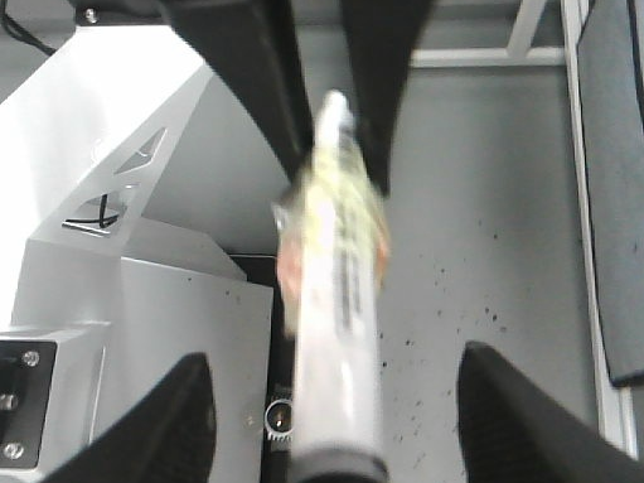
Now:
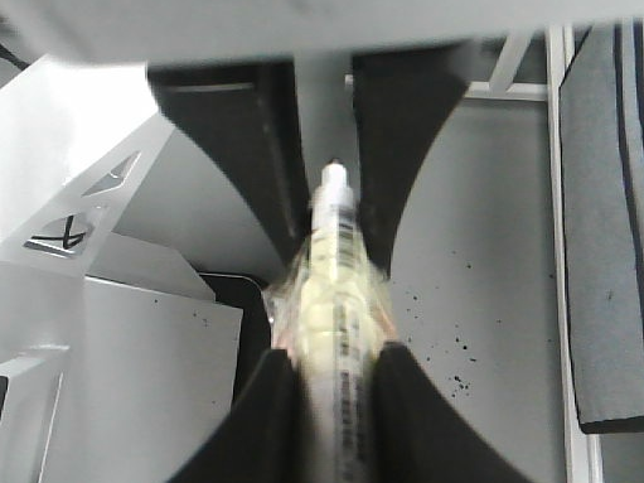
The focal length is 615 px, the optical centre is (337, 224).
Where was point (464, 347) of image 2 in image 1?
[494, 317]
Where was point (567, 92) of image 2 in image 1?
[584, 49]
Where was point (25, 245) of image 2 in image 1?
[64, 225]
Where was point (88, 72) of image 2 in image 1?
[112, 53]
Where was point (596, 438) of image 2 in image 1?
[628, 391]
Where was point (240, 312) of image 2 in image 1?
[270, 290]
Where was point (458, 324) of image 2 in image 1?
[487, 294]
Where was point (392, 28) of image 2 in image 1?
out of view
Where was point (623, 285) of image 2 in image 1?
out of view
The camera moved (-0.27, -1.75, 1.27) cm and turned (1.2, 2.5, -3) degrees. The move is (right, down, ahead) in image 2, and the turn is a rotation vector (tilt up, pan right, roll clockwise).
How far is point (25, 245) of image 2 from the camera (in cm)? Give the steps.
In image 1: (64, 225)
Lens distortion: small
With the camera's turn undone = (64, 225) rotated by (-1.2, -2.5, 3) degrees = (31, 223)
Shift in y = 223 - 245 = -22 px
Pixels from centre = 223 - 224 = -1 px
Depth = (focal length * move down - pixels from centre * move ahead) / shift = (615 * (-1.75) - (-1) * 1.27) / (-22) = (-1076.25 - (-1.27)) / (-22) = -1074.98 / (-22) = 48.9 cm
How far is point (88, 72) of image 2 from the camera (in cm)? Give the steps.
In image 1: (112, 53)
Lens distortion: small
With the camera's turn undone = (112, 53) rotated by (-1.2, -2.5, 3) degrees = (92, 52)
Shift in y = 52 - 72 = -20 px
Pixels from centre = 52 - 224 = -172 px
Depth = (focal length * move down - pixels from centre * move ahead) / shift = (615 * (-1.75) - (-172) * 1.27) / (-20) = (-1076.25 - (-218.44)) / (-20) = -857.81 / (-20) = 42.9 cm
